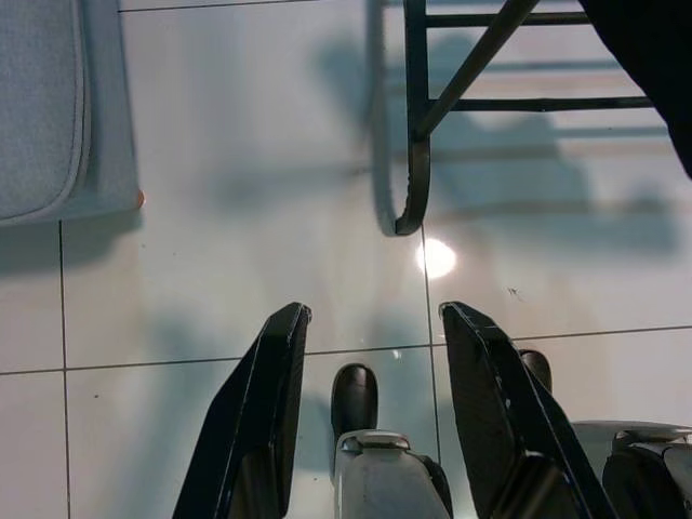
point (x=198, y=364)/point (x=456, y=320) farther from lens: point (x=198, y=364)
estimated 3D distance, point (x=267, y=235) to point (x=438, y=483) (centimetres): 44.2
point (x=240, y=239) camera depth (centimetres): 65.6
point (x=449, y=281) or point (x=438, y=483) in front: point (x=438, y=483)
